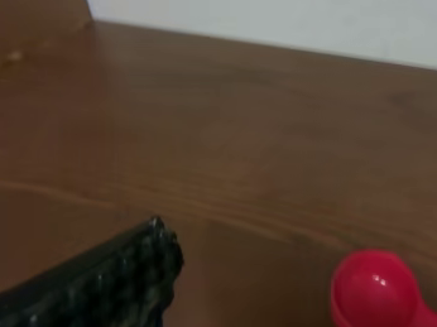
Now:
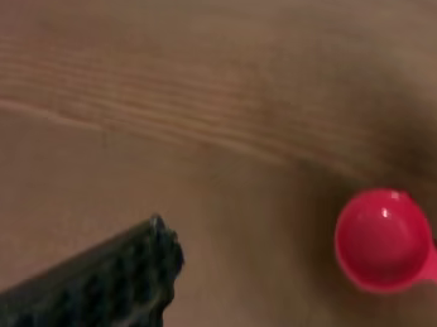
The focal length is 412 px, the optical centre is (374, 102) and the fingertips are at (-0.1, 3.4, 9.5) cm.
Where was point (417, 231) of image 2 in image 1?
[407, 288]
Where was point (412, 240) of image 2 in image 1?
[402, 296]
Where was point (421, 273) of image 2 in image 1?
[411, 325]
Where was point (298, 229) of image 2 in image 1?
[294, 293]
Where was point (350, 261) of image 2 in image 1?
[344, 313]
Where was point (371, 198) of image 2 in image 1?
[365, 258]
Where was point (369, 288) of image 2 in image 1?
out of view
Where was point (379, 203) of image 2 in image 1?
[372, 263]
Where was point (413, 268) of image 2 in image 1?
[404, 321]
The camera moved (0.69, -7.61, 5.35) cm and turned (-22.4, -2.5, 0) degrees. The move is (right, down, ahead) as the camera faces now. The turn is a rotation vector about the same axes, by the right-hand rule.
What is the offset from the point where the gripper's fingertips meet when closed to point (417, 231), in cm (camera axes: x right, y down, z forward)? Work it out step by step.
In image 1: (407, 288)
Lens distortion: small
Corrected for the turn = (407, 288) rotated by (22.4, 2.5, 0) degrees = (422, 116)
Shift in y = 116 - 231 = -115 px
Pixels from centre = 116 - 102 = 14 px
Depth = (focal length * move down - pixels from centre * move ahead) / shift = (412 * (-7.61) - 14 * 5.35) / (-115) = (-3135.32 - 74.9) / (-115) = -3210.22 / (-115) = 27.9 cm
Right of the camera = (x - centre x) * depth / focal length = (417 - 374) * 27.9 / 412 = 2.9 cm
Down from the camera = (y - centre y) * depth / focal length = (231 - 102) * 27.9 / 412 = 8.7 cm
Offset = (right, down, depth) - fingertips = (2.9, 8.7, 27.9) - (-0.1, 3.4, 9.5) = (3.0, 5.3, 18.4) cm
Is that point where the fingertips would close? no
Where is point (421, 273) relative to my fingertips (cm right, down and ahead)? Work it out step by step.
In image 1: (411, 325)
Lens distortion: small
Corrected for the turn = (411, 325) rotated by (22.4, 2.5, 0) degrees = (424, 146)
Shift in y = 146 - 273 = -127 px
Pixels from centre = 146 - 102 = 44 px
Depth = (focal length * move down - pixels from centre * move ahead) / shift = (412 * (-7.61) - 44 * 5.35) / (-127) = (-3135.32 - 235.4) / (-127) = -3370.72 / (-127) = 26.5 cm
Right of the camera = (x - centre x) * depth / focal length = (421 - 374) * 26.5 / 412 = 3.0 cm
Down from the camera = (y - centre y) * depth / focal length = (273 - 102) * 26.5 / 412 = 11.0 cm
Offset = (right, down, depth) - fingertips = (3.0, 11.0, 26.5) - (-0.1, 3.4, 9.5) = (3.1, 7.6, 17.0) cm
Is that point where the fingertips would close? no
